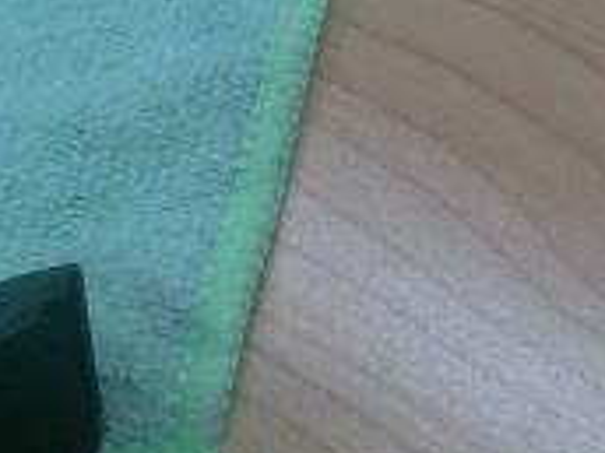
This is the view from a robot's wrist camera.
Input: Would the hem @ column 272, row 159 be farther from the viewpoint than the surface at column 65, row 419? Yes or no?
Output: yes
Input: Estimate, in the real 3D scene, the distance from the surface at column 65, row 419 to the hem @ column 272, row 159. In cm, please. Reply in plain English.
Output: The 3D distance between the surface at column 65, row 419 and the hem @ column 272, row 159 comes to 5.0 cm.
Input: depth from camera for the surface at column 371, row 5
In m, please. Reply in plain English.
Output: Along the camera's viewing axis, the surface at column 371, row 5 is 0.125 m out.
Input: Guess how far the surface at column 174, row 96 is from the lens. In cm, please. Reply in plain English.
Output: From where the picture was taken, the surface at column 174, row 96 is about 12.0 cm away.
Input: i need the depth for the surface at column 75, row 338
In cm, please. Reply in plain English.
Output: Seen from the camera, the surface at column 75, row 338 lies at a depth of 8.2 cm.
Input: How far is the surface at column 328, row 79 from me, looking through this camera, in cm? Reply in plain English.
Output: The distance from the camera to the surface at column 328, row 79 is 12.0 cm.
